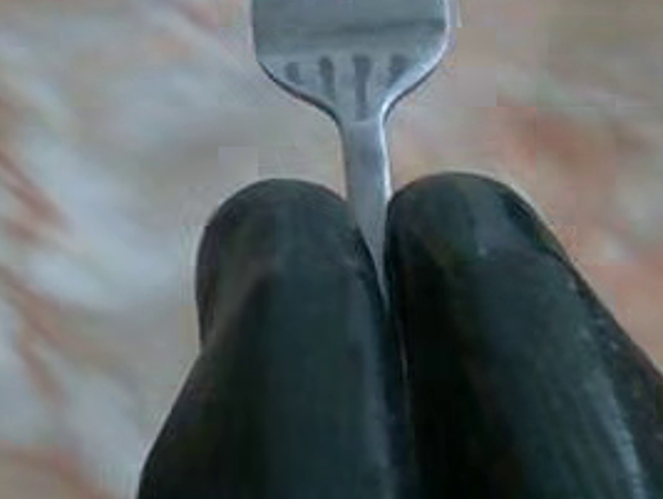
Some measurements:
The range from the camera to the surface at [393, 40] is 11.9 cm.
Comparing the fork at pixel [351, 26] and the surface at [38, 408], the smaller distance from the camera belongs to the fork at pixel [351, 26].
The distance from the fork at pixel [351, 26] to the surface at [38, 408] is 18.4 cm.
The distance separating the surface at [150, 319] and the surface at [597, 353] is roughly 25.1 cm.
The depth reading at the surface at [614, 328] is 7.5 cm.
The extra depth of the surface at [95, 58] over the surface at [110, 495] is 22.0 cm.
